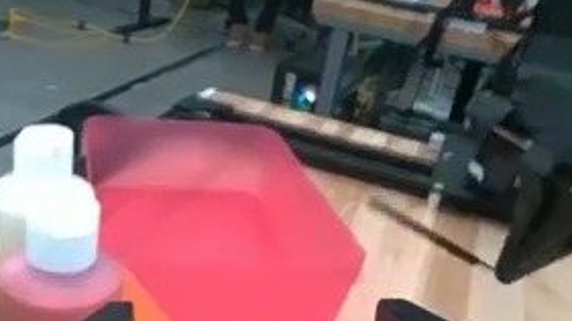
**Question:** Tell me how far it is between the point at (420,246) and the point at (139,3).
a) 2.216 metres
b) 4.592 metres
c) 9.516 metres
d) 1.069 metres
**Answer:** b)

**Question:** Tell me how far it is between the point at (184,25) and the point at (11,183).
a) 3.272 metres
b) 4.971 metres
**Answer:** b)

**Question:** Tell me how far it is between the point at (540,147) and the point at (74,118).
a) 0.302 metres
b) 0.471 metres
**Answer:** b)

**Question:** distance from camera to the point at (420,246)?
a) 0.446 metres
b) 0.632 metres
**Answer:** b)

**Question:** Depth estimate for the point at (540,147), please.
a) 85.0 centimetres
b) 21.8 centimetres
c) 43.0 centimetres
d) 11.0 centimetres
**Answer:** c)

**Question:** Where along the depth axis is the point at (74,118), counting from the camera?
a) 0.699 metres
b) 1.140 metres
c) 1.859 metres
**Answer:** a)

